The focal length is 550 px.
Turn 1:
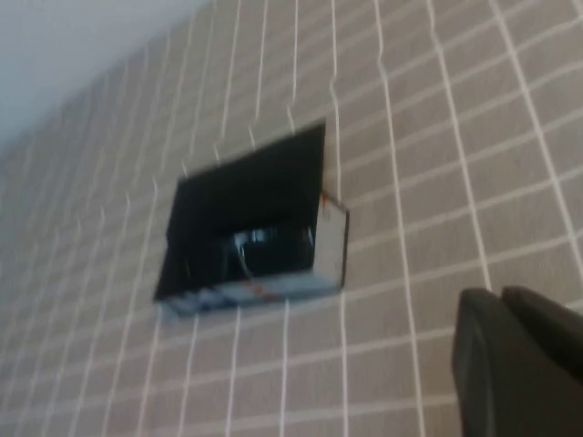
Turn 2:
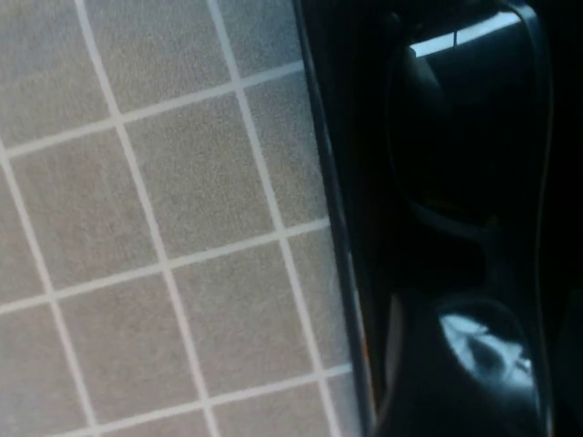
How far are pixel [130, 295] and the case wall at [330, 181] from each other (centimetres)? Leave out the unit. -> 7.5
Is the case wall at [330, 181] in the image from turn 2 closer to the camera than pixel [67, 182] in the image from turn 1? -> Yes
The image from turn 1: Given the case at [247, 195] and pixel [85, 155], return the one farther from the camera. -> pixel [85, 155]
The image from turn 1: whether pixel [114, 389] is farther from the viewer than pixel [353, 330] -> Yes
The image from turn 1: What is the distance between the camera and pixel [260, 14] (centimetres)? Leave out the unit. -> 62.7
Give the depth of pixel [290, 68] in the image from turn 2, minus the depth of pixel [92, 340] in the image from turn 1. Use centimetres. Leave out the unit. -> -36.3
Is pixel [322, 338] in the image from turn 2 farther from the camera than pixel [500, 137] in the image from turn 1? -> No
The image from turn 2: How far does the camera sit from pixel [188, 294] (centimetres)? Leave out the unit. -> 18.0
